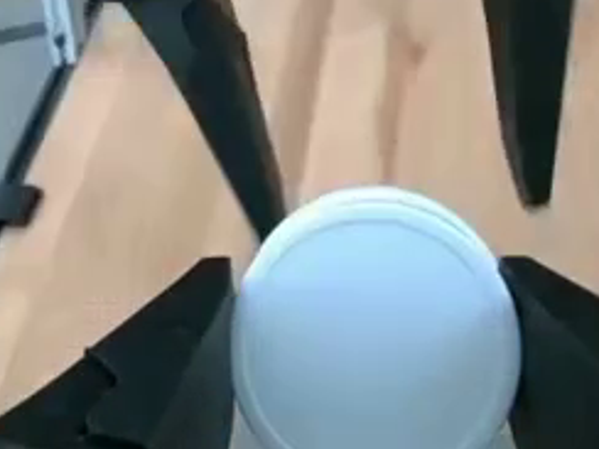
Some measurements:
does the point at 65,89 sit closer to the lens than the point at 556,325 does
no

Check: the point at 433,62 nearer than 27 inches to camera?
yes

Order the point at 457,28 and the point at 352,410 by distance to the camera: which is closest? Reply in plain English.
the point at 352,410

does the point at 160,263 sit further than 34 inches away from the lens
no

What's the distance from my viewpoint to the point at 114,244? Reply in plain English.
Looks like 16 inches.

